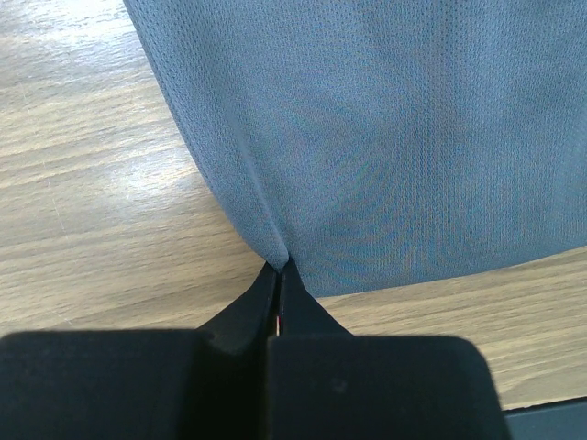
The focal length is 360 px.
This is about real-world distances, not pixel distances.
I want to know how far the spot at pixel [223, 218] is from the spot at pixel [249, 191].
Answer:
1.7 cm
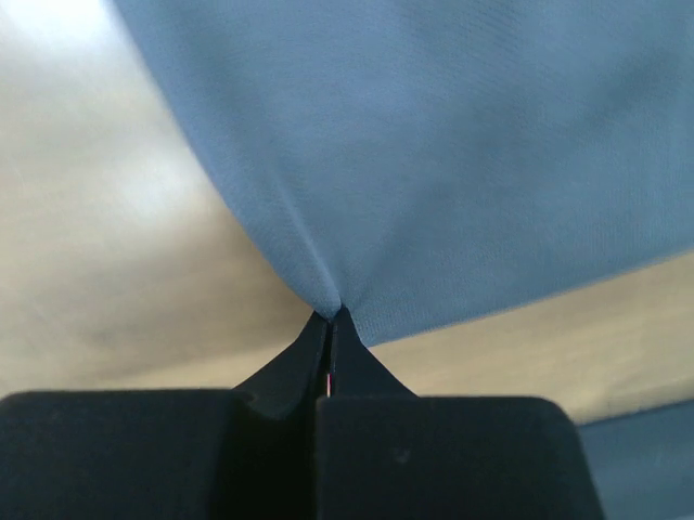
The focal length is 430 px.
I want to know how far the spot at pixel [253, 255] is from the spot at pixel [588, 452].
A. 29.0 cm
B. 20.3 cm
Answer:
B
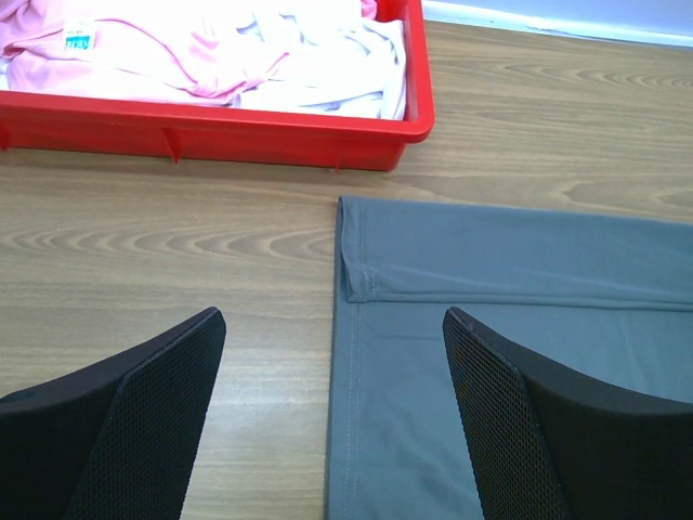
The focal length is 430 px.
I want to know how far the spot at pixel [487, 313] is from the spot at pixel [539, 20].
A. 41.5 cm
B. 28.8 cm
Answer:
A
